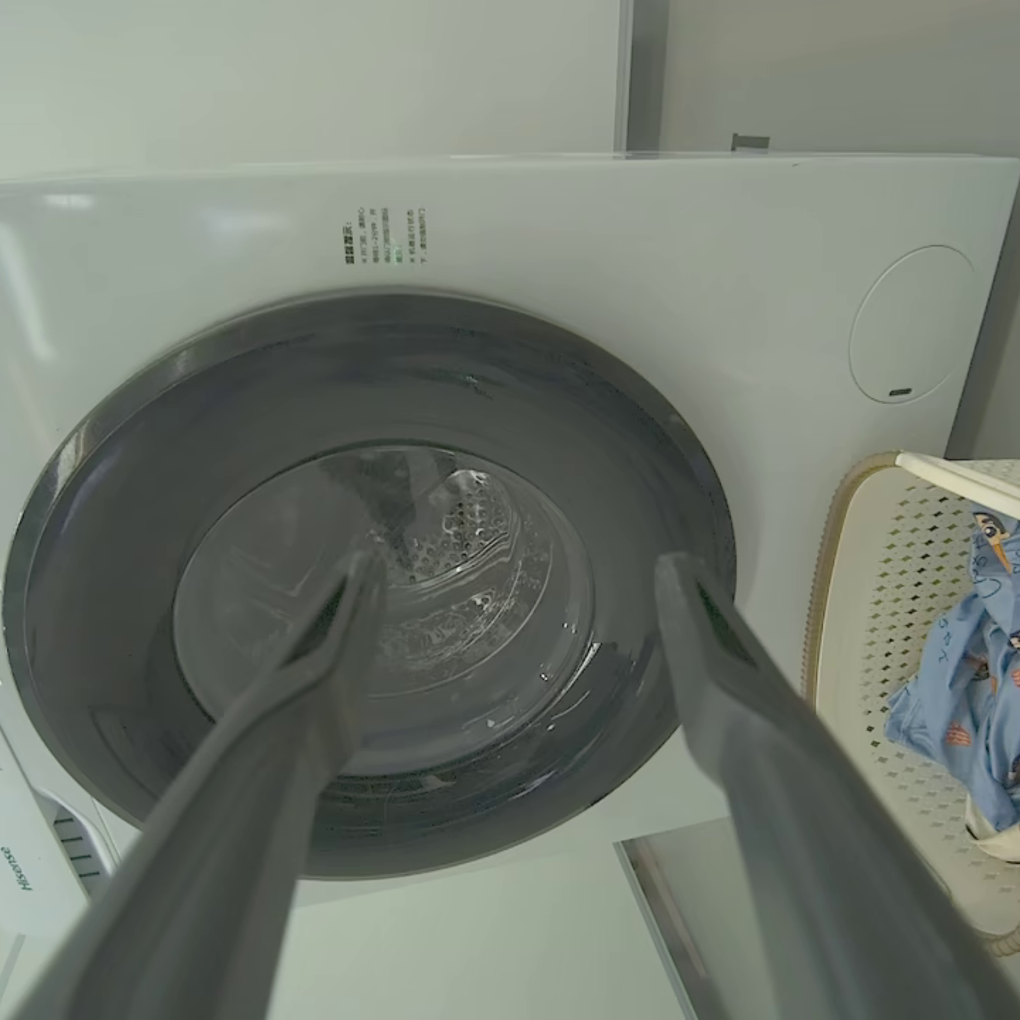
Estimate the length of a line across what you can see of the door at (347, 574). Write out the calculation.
Real size ~ 39.5 cm
Opposite edges: (39, 482), (646, 663)
Apparent size = sqrt((646 - 39)**2 + (663 - 482)**2) = 633 px
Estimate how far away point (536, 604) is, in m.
0.509
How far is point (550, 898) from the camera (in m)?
1.037
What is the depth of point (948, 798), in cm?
48.0
